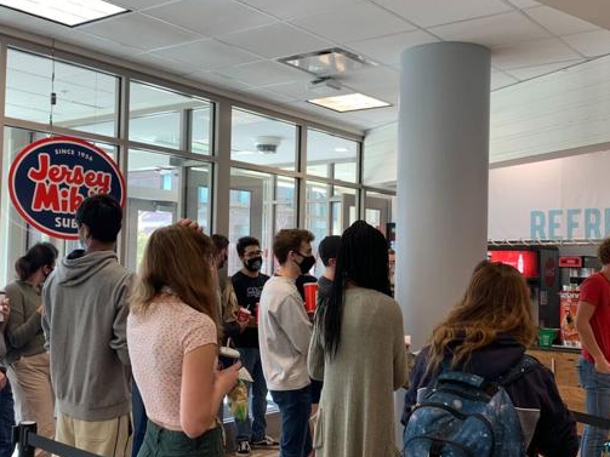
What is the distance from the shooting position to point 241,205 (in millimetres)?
6855

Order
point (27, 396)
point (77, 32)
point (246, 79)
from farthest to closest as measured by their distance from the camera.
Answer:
point (246, 79), point (77, 32), point (27, 396)

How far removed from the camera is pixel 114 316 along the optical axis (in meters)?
2.77

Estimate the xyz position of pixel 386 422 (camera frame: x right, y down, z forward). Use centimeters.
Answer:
(29, 70, 272)

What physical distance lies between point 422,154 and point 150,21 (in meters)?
2.06

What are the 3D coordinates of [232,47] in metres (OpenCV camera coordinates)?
(-0.52, -1.28, 5.41)

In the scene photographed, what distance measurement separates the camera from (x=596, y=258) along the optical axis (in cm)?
964

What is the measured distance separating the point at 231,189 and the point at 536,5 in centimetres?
309

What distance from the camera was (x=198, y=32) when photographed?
506cm

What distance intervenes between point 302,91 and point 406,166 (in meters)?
1.53

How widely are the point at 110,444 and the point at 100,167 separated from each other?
2.93m

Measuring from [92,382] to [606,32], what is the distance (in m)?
4.02

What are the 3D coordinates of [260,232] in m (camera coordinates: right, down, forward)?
(-0.42, 0.03, 7.11)

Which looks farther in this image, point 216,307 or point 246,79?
point 246,79

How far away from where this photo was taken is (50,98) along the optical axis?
5.24m

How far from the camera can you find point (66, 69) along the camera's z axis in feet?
17.6

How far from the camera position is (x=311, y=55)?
5602 millimetres

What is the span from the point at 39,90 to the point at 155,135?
1019 mm

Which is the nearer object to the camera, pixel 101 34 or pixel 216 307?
pixel 216 307

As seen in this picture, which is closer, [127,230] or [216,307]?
[216,307]

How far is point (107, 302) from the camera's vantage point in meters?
2.78

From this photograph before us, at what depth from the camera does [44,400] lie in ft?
13.6

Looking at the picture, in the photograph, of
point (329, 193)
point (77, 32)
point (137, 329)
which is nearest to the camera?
point (137, 329)
